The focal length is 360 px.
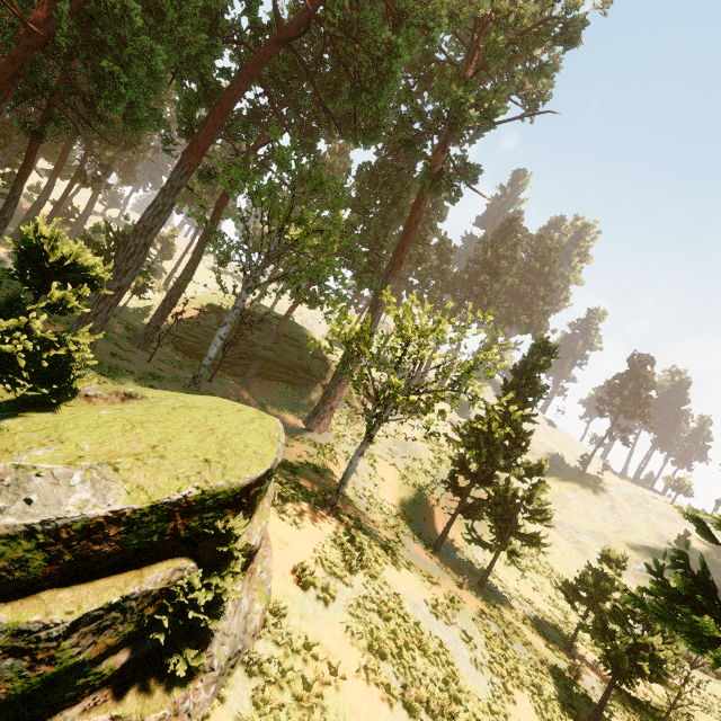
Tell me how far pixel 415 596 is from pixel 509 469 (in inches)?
523

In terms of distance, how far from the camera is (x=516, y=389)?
25594 mm

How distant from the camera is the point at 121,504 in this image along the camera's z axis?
5023 mm

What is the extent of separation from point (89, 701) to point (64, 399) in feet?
16.7

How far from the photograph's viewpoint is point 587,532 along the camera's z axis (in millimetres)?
40375

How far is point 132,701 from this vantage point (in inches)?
230

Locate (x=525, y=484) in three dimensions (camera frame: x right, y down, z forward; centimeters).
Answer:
(2598, 1960, 5675)

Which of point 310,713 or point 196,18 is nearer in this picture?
point 310,713

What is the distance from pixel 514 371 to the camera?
998 inches

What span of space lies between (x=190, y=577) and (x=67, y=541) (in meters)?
2.06

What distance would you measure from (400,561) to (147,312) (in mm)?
36322

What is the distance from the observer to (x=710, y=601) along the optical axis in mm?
8445

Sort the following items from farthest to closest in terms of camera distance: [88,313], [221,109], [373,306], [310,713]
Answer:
[373,306], [221,109], [88,313], [310,713]

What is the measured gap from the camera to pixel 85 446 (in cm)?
538

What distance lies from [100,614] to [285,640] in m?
5.21

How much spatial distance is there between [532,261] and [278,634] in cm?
6401

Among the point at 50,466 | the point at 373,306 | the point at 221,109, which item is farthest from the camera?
the point at 373,306

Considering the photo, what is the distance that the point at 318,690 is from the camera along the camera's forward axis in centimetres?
823

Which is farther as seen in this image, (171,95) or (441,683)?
(171,95)

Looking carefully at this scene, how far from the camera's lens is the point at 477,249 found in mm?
52312

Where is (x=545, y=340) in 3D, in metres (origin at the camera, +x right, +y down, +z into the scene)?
(12.74, -1.36, 24.78)

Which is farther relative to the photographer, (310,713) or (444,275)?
(444,275)

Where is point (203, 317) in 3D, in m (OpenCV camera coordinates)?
(-16.36, -4.52, 37.53)
